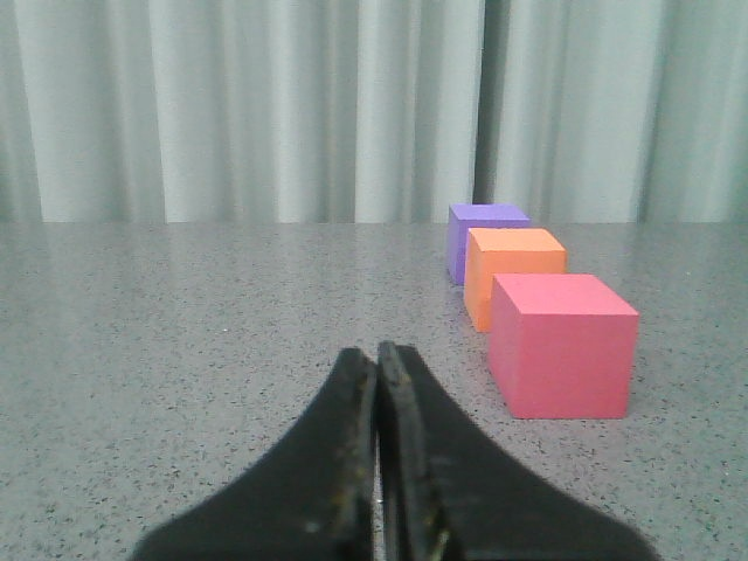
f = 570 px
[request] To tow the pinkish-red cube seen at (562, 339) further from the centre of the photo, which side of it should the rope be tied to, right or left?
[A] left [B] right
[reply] B
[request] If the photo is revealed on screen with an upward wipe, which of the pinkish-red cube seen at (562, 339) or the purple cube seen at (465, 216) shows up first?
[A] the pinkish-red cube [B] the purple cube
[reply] A
